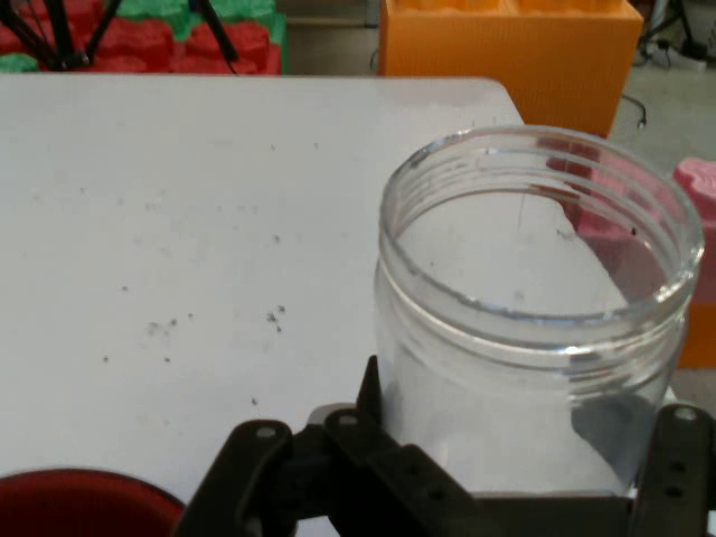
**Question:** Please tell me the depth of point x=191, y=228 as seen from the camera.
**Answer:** 52.6 cm

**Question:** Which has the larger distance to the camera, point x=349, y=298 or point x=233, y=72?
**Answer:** point x=233, y=72

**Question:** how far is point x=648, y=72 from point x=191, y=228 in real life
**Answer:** 225.0 cm

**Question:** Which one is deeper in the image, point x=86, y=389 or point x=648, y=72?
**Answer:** point x=648, y=72

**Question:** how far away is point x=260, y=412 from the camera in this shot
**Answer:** 38.0 cm

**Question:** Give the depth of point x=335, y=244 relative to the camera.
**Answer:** 51.2 cm

